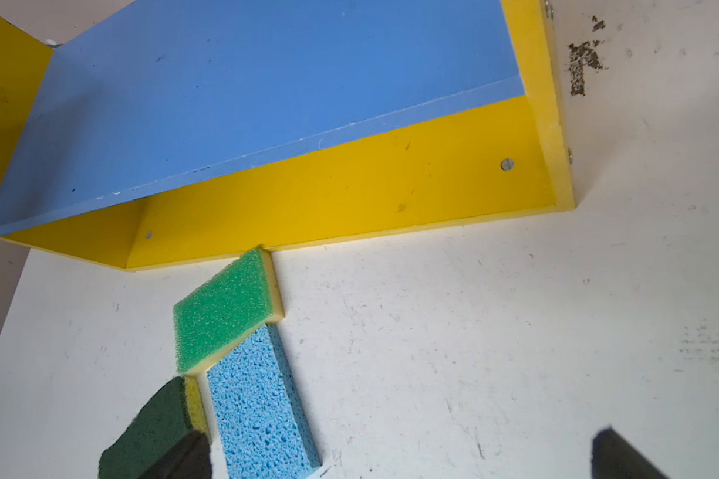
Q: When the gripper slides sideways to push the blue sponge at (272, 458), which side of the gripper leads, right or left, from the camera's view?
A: left
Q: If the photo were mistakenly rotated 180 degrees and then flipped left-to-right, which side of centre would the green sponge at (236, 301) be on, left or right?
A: left
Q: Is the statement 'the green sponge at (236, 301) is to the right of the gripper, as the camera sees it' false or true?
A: false
